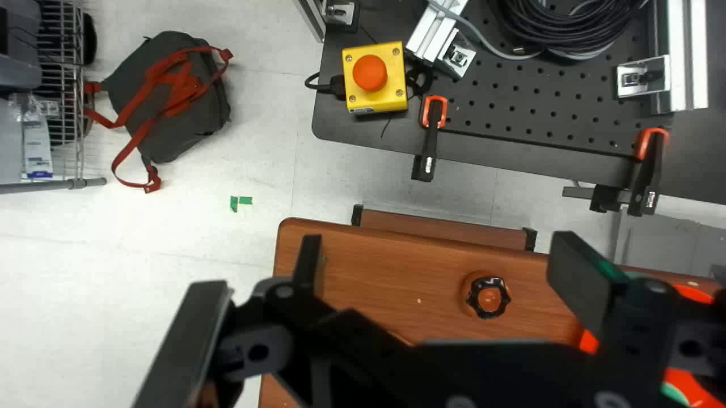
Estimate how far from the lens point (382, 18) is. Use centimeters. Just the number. 52.1
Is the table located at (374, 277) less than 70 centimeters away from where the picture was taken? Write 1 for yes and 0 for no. 1
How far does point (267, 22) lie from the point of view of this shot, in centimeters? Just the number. 132.7
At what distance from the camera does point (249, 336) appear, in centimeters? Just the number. 10.8
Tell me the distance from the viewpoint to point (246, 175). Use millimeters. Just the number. 1365
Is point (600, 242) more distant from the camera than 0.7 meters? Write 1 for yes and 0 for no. 1
